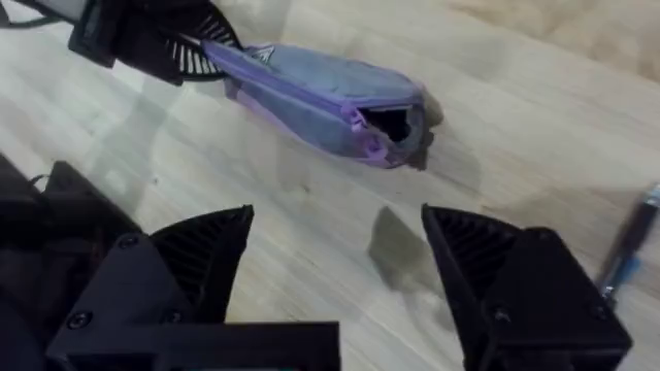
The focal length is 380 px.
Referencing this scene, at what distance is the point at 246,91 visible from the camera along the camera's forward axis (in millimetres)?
359

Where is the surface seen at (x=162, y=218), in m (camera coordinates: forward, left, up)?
(0.476, 0.217, -0.049)

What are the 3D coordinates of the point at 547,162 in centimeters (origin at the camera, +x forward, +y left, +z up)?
(29.9, -16.8, 1.4)

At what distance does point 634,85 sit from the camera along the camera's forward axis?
277mm

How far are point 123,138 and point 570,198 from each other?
20.49 inches

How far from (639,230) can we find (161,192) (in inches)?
19.03

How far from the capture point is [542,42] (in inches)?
11.93

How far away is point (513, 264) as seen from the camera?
0.125 meters

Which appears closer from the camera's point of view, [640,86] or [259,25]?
[640,86]

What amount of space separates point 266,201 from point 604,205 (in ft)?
0.999

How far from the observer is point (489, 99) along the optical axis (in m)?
0.318

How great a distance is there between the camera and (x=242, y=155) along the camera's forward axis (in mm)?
425

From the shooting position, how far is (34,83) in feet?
1.957

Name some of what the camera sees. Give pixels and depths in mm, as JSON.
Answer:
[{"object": "bag", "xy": [308, 88], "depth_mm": 295}]

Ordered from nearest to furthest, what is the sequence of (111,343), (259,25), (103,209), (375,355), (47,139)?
(111,343) → (375,355) → (259,25) → (103,209) → (47,139)

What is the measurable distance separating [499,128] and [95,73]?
53.8cm

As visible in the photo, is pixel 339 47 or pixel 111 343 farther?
pixel 339 47

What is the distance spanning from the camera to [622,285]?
27.6 centimetres
